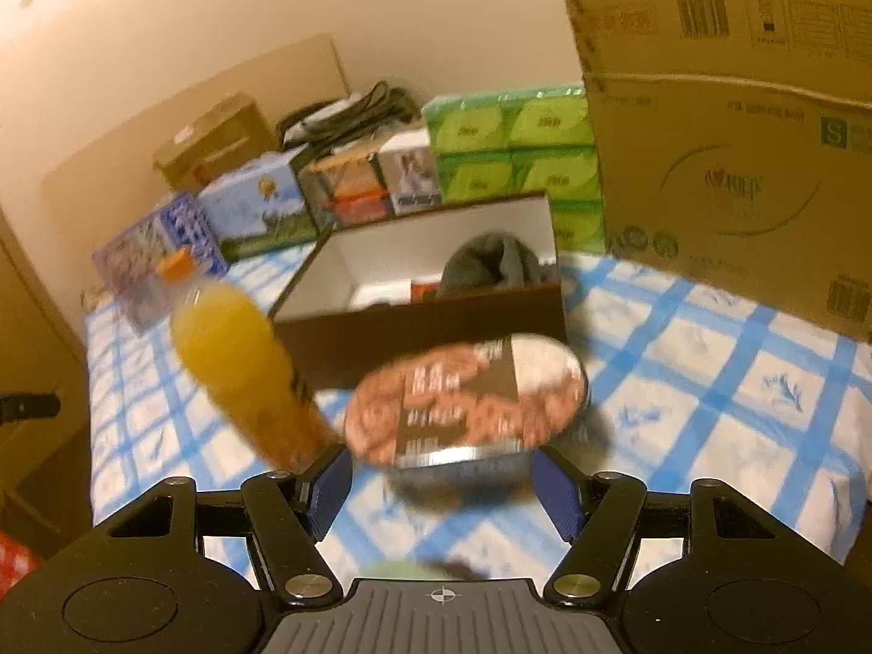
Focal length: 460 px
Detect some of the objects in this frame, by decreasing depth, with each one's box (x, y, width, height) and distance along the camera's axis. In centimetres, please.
- black cable bundle: [276, 81, 144, 77], 146.1 cm
- small cardboard box: [155, 92, 123, 101], 138.8 cm
- small cardboard box: [199, 146, 118, 114], 94.6 cm
- small cardboard box: [301, 134, 91, 92], 87.7 cm
- small cardboard box: [378, 127, 64, 87], 76.0 cm
- light green object: [437, 153, 79, 50], 67.8 cm
- light green object: [552, 201, 53, 53], 64.0 cm
- light green object: [427, 103, 81, 52], 63.3 cm
- light green object: [512, 148, 89, 53], 60.1 cm
- light green object: [509, 94, 85, 54], 57.2 cm
- dark gray cloth: [437, 232, 105, 63], 56.7 cm
- brown open box: [269, 193, 297, 197], 47.1 cm
- oval food tin: [345, 334, 244, 152], 36.7 cm
- yellow bottle: [159, 250, 176, 222], 34.2 cm

